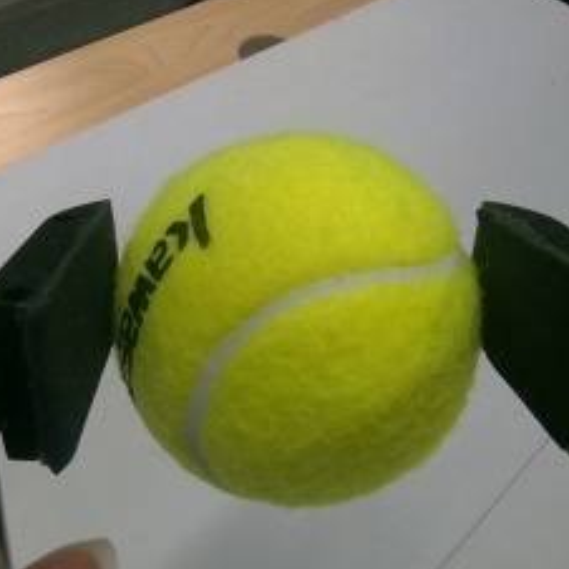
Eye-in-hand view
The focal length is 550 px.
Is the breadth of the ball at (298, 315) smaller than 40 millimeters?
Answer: No
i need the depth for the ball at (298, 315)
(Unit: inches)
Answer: Along the camera's viewing axis, the ball at (298, 315) is 2.6 inches out.
